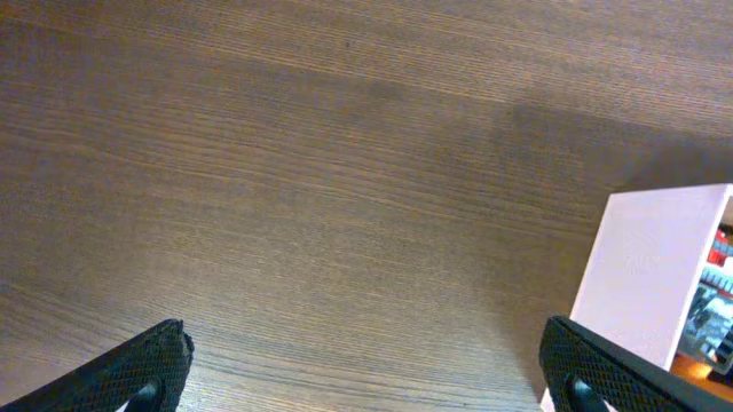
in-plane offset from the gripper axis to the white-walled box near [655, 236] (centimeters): 19.2 to the right, 5.3 down
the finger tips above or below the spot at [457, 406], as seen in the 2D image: above
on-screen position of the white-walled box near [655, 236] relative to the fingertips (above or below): above
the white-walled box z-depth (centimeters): 24.4
